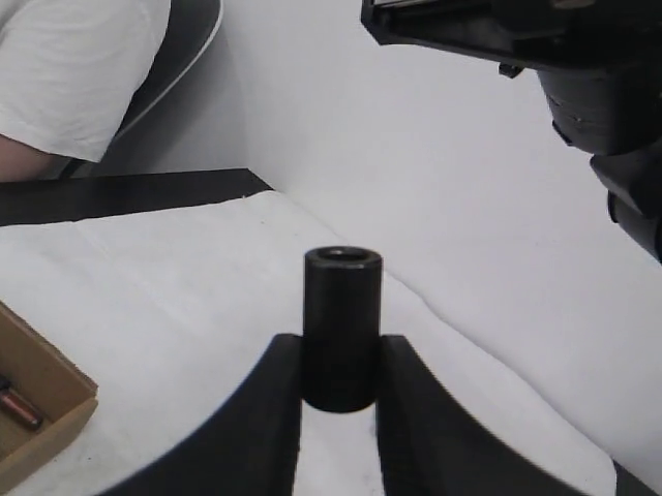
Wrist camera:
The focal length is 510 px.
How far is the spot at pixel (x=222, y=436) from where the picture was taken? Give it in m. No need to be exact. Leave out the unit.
0.07
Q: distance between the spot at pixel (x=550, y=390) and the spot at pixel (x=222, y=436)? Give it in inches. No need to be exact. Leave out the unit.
28
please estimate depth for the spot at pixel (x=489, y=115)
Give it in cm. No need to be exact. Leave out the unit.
65
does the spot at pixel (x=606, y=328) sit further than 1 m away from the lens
nope
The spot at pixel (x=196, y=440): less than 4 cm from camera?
nope
